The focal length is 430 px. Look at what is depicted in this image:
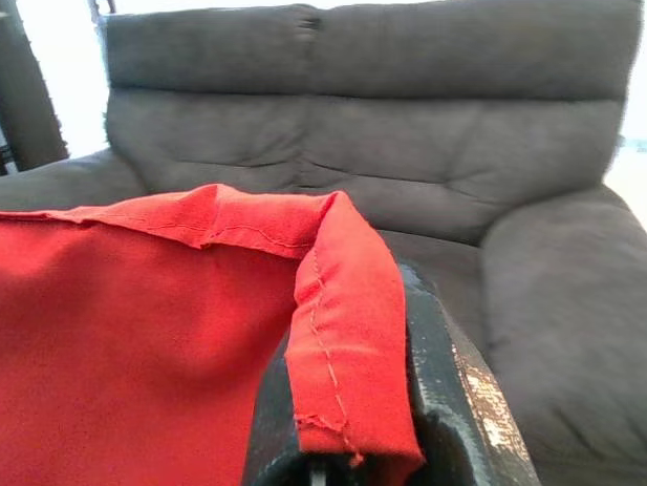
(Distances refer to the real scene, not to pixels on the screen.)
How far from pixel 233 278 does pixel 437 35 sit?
917 millimetres

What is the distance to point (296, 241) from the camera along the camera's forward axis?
0.311 ft

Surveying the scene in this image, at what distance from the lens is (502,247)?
31.14 inches

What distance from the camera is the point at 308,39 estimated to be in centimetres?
98.4

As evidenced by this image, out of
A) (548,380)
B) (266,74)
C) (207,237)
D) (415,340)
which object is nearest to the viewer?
(415,340)

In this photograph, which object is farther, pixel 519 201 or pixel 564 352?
pixel 519 201

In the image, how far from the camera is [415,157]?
934 millimetres

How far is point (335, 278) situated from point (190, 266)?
5.2 cm

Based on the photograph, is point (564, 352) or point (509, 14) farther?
point (509, 14)

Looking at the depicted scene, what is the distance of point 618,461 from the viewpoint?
432 mm

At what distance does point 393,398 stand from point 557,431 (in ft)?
1.642

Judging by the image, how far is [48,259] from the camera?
4.39 inches

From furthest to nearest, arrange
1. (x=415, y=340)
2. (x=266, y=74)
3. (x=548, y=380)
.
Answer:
(x=266, y=74) > (x=548, y=380) > (x=415, y=340)

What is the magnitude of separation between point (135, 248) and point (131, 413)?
4.2 centimetres

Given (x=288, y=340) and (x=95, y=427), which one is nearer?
(x=288, y=340)

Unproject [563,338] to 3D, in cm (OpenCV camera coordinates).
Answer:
(29.3, 11.7, 50.9)

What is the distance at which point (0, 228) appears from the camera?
11.7 centimetres

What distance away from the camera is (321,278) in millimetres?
72

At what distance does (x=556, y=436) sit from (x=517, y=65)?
71.0cm

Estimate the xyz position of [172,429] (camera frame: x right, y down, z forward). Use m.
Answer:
(-0.037, 0.046, 0.103)

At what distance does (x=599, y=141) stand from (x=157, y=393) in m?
0.988

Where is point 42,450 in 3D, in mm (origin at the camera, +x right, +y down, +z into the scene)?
(-71, 53, 107)

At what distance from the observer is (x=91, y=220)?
111mm
